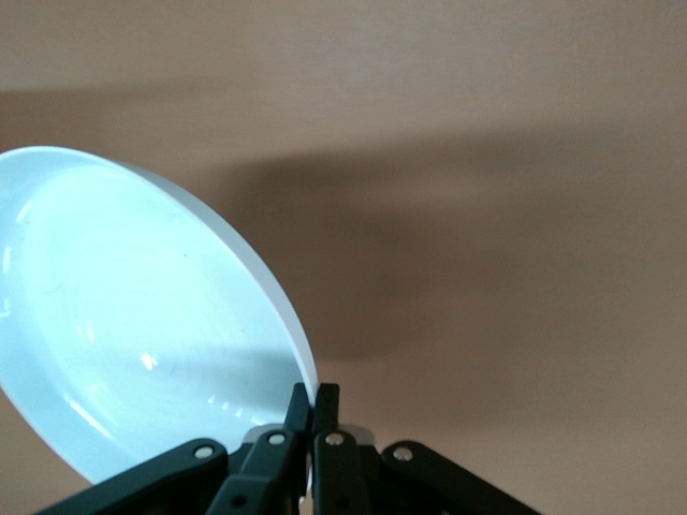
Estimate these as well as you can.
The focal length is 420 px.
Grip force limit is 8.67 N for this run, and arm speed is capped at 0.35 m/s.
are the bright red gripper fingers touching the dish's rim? The fingers at the rim are black, not red.
How far into the scene is the plate at x=130, y=311, counting from the camera? (in centimeters) 18.1 cm.
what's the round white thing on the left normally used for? Holding or serving food
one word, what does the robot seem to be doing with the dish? Holding
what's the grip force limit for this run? 8.67 N
